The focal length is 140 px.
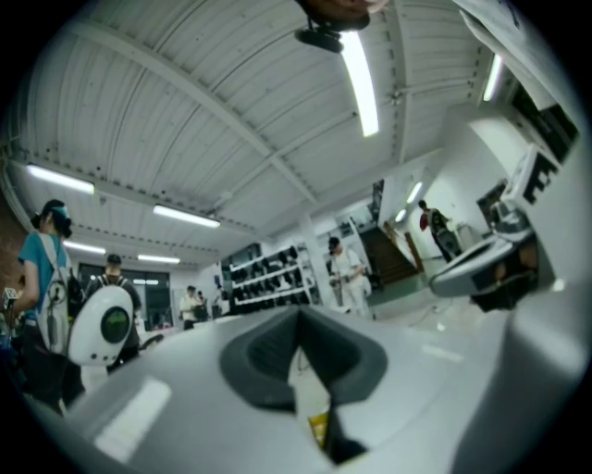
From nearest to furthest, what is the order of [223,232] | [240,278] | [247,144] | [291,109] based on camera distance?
[291,109], [247,144], [240,278], [223,232]

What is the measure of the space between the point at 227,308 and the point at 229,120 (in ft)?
13.23

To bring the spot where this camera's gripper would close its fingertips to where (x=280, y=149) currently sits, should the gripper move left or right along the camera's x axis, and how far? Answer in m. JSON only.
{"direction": "left", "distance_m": 0.232}

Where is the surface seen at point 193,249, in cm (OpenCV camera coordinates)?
(-355.3, 44.3, 413.8)

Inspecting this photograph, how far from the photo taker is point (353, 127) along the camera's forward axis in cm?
173.4

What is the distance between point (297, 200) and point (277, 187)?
2.415 feet

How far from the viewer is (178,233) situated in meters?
3.06

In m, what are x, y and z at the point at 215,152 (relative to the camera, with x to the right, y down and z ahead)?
(-1.135, -1.176, 1.611)

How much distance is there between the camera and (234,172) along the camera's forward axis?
205.0 centimetres

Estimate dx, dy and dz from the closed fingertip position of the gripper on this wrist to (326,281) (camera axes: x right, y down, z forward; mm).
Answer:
(588, 895, 2696)

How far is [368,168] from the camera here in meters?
2.73

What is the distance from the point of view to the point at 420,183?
309.0 centimetres

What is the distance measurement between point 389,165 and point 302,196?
6.921ft

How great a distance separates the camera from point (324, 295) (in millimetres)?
2733

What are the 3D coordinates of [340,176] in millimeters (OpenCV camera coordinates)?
(934, -1301, 2802)

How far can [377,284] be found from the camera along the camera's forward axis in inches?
149.37

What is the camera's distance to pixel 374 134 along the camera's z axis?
1900 millimetres

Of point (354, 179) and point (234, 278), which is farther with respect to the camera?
point (234, 278)

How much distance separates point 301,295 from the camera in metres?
2.48

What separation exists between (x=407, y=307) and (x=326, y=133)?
348.3 centimetres

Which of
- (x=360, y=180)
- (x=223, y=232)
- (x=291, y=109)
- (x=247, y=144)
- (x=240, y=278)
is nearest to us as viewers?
(x=291, y=109)

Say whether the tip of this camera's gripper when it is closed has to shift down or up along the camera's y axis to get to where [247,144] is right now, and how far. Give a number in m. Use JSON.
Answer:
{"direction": "up", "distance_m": 1.327}

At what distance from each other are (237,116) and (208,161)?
82.2 cm

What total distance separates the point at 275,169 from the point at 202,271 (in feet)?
17.44

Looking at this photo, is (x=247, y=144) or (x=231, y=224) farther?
(x=231, y=224)

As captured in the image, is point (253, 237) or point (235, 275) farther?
point (253, 237)

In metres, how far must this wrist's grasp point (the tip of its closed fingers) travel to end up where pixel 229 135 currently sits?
2.11
